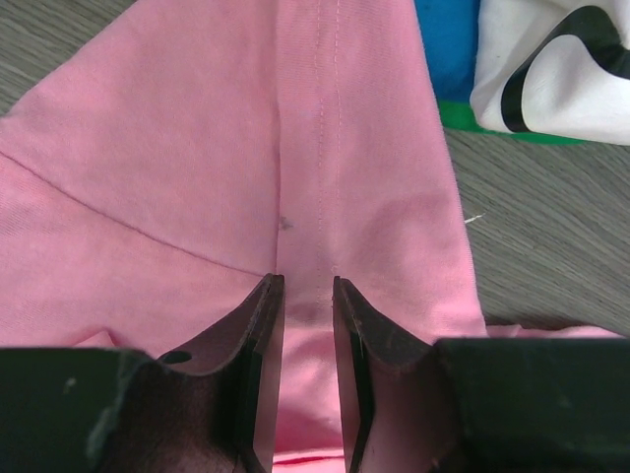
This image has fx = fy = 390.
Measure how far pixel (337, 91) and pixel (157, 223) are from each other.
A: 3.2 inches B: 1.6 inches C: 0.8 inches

A

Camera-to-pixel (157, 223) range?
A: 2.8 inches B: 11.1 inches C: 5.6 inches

C

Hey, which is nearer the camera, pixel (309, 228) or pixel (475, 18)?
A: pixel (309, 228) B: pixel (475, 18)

B

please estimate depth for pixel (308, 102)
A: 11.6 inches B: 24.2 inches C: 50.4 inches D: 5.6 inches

D

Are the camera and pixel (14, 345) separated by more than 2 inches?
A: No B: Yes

B

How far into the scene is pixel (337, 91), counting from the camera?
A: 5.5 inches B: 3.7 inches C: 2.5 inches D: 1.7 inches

A

